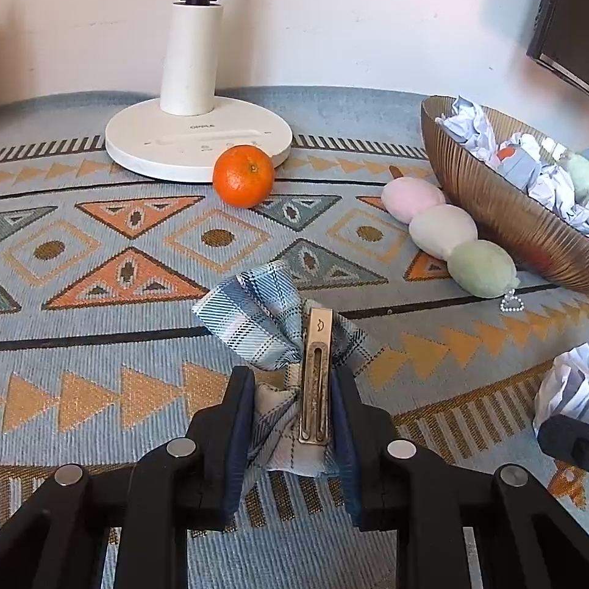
**If the aim is to nudge the metal hair clip seen at (315, 375) so it ends up further from the white desk lamp, should the gripper contact the metal hair clip seen at (315, 375) on its right or left side from the camera's perspective?**
left

**A crop window is centered on the white desk lamp. To re-center it on the metal hair clip seen at (315, 375), which way should it slide, right or left?**
right

**If you read the image row by row starting at the top edge, which of the metal hair clip seen at (315, 375) or the orange seen at (244, 169) comes up first?**
the orange

**In 'the blue plaid bow hair clip seen at (257, 312) is ___ the camera than the orange seen at (244, 169)', which phrase, closer to or farther from, would make the sentence wrong?**
farther from

